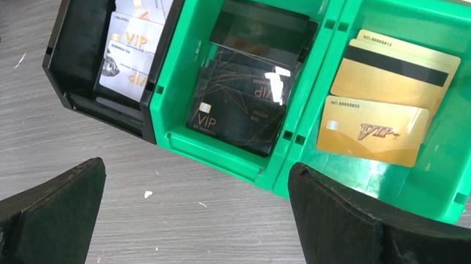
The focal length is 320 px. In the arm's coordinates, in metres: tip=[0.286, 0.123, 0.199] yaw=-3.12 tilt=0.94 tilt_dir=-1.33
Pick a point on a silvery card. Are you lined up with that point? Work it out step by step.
Silvery card: at (133, 31)
Where the gripper would land, going straight down: (242, 155)
Gap right in the picture: about -0.123 m
Gap up in the picture: about 0.134 m
Picture right, in the arm's axes = (cos(yaw), sin(yaw)) = (cos(-3.12), sin(-3.12)) = (-1.000, -0.022)
Picture up, in the arm's axes = (-sin(yaw), cos(yaw)) = (0.022, -1.000)
Move = gap right * picture right + gap up * picture up = -0.123 * (-1.000, -0.022) + 0.134 * (0.022, -1.000) = (0.126, -0.131) m
Goal = tip + move = (0.286, 0.123) + (0.126, -0.131) = (0.412, -0.008) m
Distance to move = sqrt(0.126^2 + (-0.131)^2) = 0.182 m
Lined up (within 0.02 m)? 0.182 >= 0.02, so no
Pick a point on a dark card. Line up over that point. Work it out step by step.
Dark card: at (231, 116)
Where the gripper would land, going straight down: (242, 155)
Gap right in the picture: about -0.015 m
Gap up in the picture: about 0.038 m
Picture right, in the arm's axes = (cos(yaw), sin(yaw)) = (cos(-3.12), sin(-3.12)) = (-1.000, -0.022)
Picture up, in the arm's axes = (-sin(yaw), cos(yaw)) = (0.022, -1.000)
Move = gap right * picture right + gap up * picture up = -0.015 * (-1.000, -0.022) + 0.038 * (0.022, -1.000) = (0.016, -0.038) m
Goal = tip + move = (0.286, 0.123) + (0.016, -0.038) = (0.302, 0.085) m
Distance to move = sqrt(0.016^2 + (-0.038)^2) = 0.041 m
Lined up already (within 0.02 m)? 0.041 >= 0.02, so no
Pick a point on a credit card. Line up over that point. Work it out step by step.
Credit card: at (371, 130)
Where the gripper would land, going straight down: (242, 155)
Gap right in the picture: about 0.115 m
Gap up in the picture: about 0.023 m
Picture right, in the arm's axes = (cos(yaw), sin(yaw)) = (cos(-3.12), sin(-3.12)) = (-1.000, -0.022)
Picture up, in the arm's axes = (-sin(yaw), cos(yaw)) = (0.022, -1.000)
Move = gap right * picture right + gap up * picture up = 0.115 * (-1.000, -0.022) + 0.023 * (0.022, -1.000) = (-0.114, -0.026) m
Goal = tip + move = (0.286, 0.123) + (-0.114, -0.026) = (0.172, 0.097) m
Distance to move = sqrt((-0.114)^2 + (-0.026)^2) = 0.117 m
Lined up already (within 0.02 m)? 0.117 >= 0.02, so no
